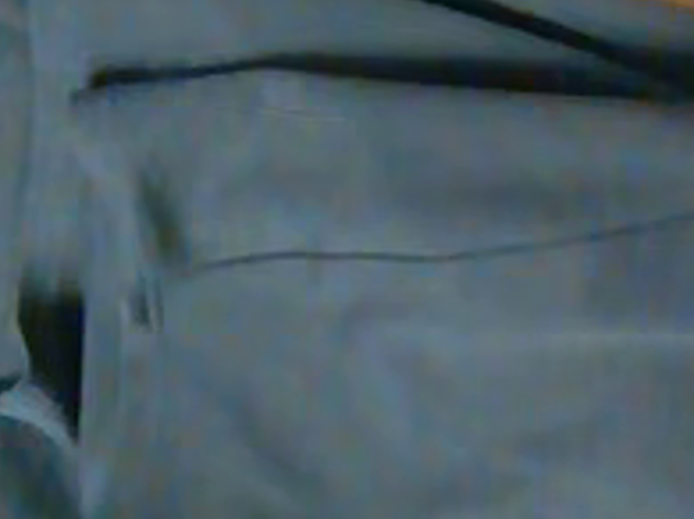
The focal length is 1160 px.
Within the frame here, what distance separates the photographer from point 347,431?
280mm

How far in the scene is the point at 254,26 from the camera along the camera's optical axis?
267 millimetres

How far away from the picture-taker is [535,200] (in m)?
0.266

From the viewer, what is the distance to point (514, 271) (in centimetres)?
27.1

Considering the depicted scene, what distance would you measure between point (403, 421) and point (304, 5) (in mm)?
100

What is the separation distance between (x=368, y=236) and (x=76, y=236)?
7.0 centimetres

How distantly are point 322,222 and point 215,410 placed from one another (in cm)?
5.3

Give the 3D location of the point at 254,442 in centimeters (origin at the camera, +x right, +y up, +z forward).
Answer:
(-2.1, -4.4, 28.0)

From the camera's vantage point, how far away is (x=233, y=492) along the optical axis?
0.919 ft

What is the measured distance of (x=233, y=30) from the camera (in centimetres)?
26.7

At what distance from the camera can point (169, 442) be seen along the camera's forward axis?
281 millimetres

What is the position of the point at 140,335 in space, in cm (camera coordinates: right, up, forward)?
(-4.7, -1.8, 28.1)

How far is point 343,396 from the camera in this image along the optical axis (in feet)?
0.916

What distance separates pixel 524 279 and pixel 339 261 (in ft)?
0.143

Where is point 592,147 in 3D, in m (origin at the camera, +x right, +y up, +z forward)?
(0.057, 0.026, 0.263)

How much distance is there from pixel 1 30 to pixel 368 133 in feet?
0.305

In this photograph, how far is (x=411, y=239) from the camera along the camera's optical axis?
0.880ft

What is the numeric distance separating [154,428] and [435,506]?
69 mm
